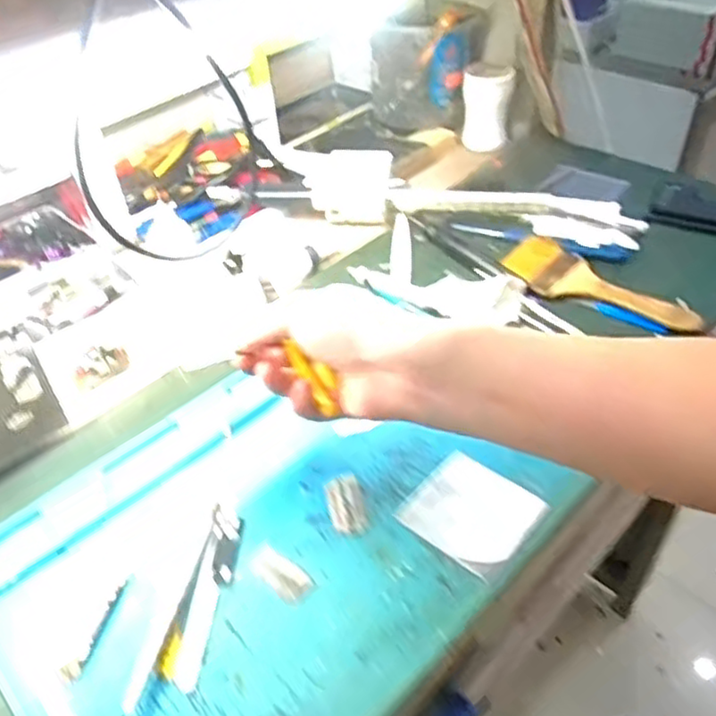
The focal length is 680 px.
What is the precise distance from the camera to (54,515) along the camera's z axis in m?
0.425

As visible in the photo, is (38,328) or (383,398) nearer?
(383,398)

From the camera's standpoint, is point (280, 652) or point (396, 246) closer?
point (280, 652)

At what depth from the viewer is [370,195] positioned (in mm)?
655

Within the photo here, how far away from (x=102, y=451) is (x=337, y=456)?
16.5 cm

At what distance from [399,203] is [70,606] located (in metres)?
0.447

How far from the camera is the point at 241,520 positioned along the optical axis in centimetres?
41.7

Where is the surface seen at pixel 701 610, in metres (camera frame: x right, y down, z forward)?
(0.555, 0.408, 1.095)

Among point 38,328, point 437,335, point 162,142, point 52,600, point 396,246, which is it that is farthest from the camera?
point 162,142

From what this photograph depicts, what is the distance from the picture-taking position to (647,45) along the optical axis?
120.9 centimetres

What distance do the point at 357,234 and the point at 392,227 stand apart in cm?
3.5

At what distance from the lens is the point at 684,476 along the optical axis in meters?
0.305

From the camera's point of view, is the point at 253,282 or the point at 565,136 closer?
the point at 253,282

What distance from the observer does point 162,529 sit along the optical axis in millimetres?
413

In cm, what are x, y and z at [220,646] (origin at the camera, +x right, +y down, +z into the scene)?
(-7.3, 15.4, 36.2)

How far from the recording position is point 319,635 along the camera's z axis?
0.363 meters

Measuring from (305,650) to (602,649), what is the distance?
0.909 m

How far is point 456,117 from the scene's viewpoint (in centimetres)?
76.9

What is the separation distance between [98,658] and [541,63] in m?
0.646

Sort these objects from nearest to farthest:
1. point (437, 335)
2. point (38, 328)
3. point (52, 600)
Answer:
1. point (437, 335)
2. point (52, 600)
3. point (38, 328)

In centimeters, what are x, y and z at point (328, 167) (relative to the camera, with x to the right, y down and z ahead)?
(-3.0, -19.2, 68.1)

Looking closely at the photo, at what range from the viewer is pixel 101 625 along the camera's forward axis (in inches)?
14.57

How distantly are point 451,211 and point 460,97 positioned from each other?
0.608ft
